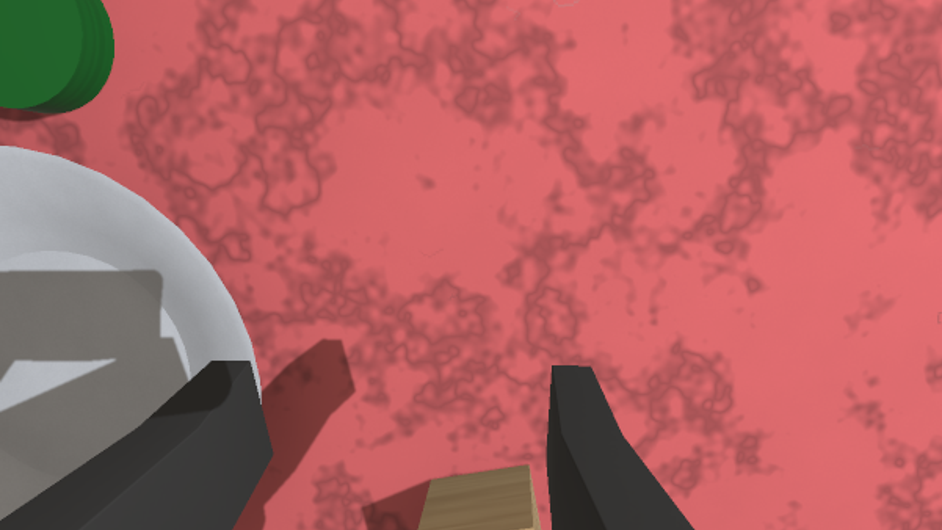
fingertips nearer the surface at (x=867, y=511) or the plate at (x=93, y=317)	The plate
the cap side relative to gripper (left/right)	Left
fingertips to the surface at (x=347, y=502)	Left 4.3 centimetres, down 10.4 centimetres, forward 7.0 centimetres
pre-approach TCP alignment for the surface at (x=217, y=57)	Left 7.7 centimetres, up 4.9 centimetres
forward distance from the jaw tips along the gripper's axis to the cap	10.2 centimetres
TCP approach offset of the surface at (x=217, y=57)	11.4 centimetres
